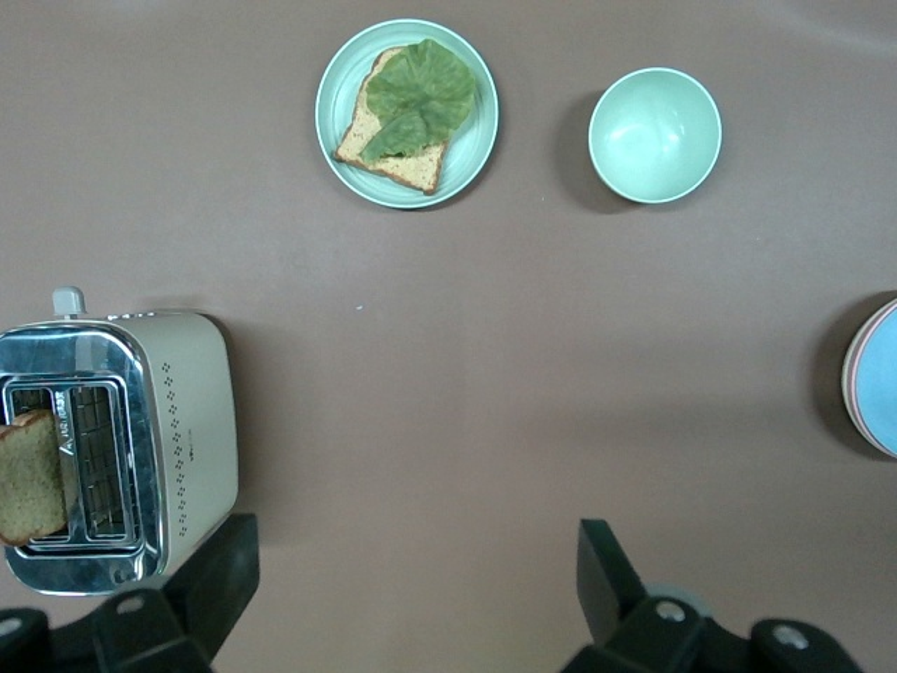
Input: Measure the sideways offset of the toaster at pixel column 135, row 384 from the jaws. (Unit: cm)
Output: 26.6 to the left
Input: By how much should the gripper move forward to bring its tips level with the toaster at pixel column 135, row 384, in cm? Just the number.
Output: 30.5
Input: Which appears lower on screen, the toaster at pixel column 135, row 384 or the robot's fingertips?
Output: the robot's fingertips
